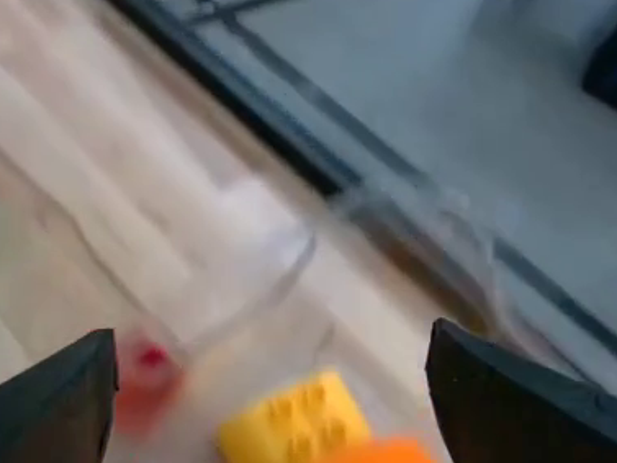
As shown by the wrist cam, the gripper reaches the small red brick at (144, 377) in aim by moving down.
From the fingertips, the distance to the yellow brick at (292, 429) comes to 11.1 cm.
Along where the gripper points, the separation between its tips and the small red brick at (144, 377) is 10.4 cm.
In this image, the small red brick at (144, 377) sits on the gripper's left.
